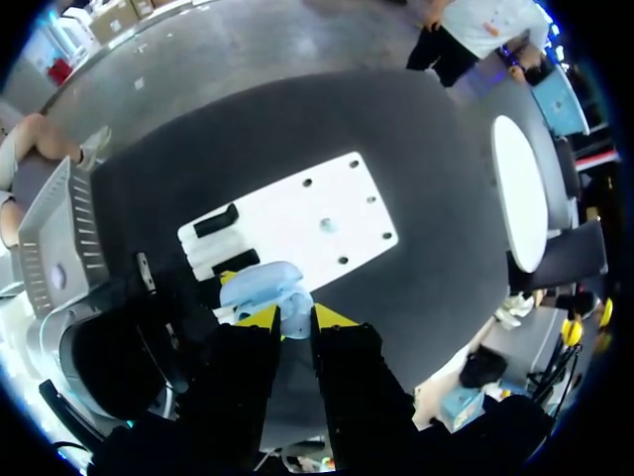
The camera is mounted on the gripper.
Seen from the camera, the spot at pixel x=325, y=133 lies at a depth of 31 centimetres.
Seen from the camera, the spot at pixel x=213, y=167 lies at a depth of 28 centimetres.
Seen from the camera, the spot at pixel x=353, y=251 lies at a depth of 29 centimetres.
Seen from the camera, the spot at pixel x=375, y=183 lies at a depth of 31 centimetres.
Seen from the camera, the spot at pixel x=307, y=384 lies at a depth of 27 centimetres.
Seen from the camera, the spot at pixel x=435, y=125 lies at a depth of 34 centimetres.
